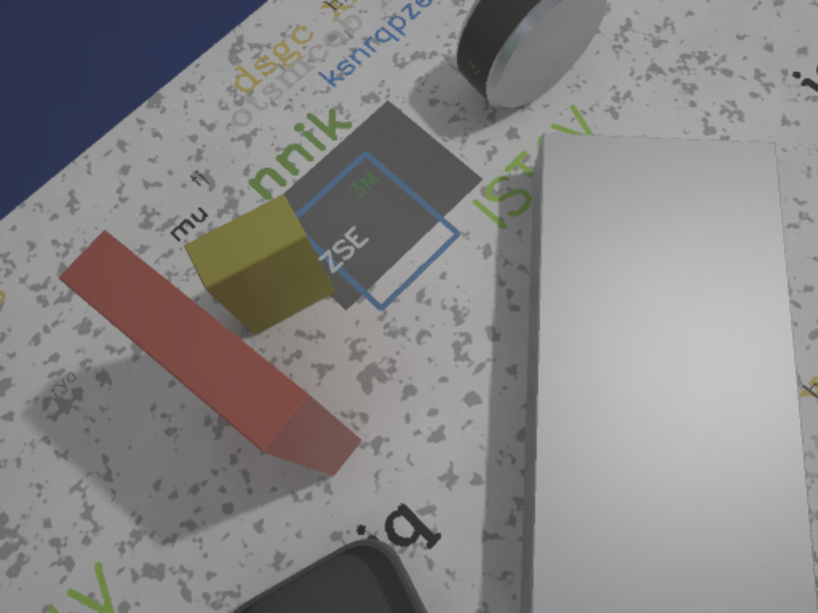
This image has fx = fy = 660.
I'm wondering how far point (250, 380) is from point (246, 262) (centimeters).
roughly 9 cm
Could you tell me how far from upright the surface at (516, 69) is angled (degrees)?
roughly 0°
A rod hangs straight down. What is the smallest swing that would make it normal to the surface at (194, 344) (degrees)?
roughly 0°
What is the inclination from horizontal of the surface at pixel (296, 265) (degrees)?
roughly 90°
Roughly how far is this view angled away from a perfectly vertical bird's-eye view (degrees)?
roughly 18°
